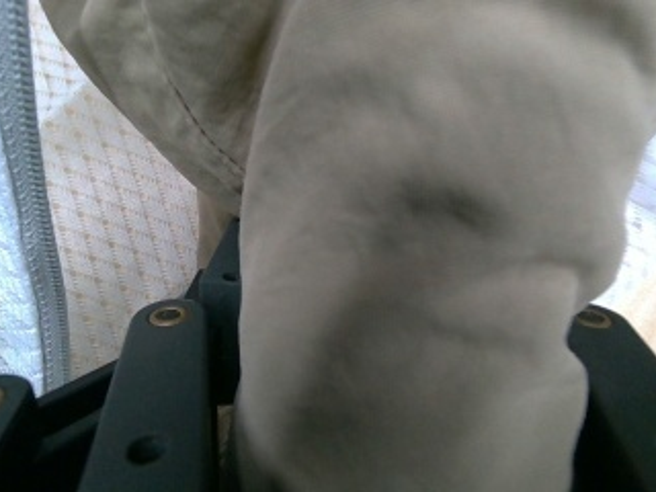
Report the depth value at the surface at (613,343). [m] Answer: Its depth is about 0.073 meters.
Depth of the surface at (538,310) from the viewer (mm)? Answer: Close to 56 millimeters.
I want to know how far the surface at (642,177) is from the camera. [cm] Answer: That's 15.3 centimeters.
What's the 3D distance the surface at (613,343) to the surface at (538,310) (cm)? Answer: roughly 2.7 centimeters
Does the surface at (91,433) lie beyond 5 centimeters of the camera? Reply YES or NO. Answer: YES.
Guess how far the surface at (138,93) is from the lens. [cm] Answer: The depth is 8.5 centimeters.
